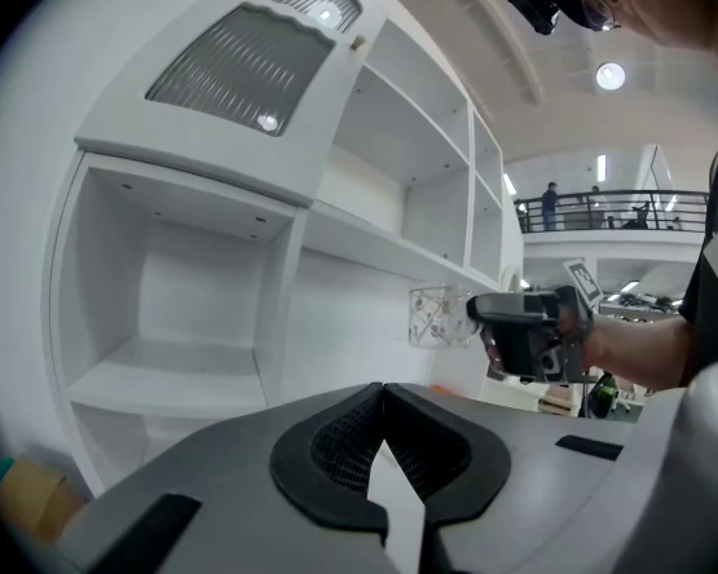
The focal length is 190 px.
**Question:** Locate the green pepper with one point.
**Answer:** not in view

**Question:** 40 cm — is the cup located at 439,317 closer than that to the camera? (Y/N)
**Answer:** Y

